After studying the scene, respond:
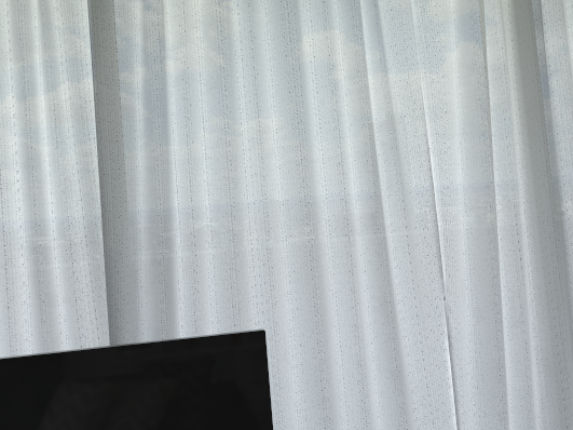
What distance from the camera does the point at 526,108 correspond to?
3.33 m

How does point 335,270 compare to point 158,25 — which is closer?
point 158,25

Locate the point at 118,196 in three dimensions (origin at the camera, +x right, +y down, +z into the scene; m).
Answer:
(-0.54, -0.06, 3.06)

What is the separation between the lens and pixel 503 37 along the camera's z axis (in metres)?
3.28

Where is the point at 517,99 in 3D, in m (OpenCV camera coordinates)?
(0.81, -0.40, 3.34)

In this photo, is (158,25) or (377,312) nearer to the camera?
(158,25)

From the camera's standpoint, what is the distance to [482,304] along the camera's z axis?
129 inches

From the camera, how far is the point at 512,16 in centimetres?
333

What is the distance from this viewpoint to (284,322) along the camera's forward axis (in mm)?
3190

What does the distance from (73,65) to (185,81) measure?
1.20ft

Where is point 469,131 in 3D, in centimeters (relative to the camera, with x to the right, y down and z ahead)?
(63, -29, 327)

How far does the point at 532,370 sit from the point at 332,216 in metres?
0.86

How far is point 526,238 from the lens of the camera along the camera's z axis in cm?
336

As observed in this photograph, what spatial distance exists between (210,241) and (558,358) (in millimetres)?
1232

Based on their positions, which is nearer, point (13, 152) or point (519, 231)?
point (13, 152)

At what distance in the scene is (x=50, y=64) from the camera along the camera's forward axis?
3019mm

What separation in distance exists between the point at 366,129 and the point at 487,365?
885mm

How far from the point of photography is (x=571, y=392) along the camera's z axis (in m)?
3.31

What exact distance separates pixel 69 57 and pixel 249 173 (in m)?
0.70

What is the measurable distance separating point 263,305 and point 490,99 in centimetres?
106

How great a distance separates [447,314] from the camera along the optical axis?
3.26m
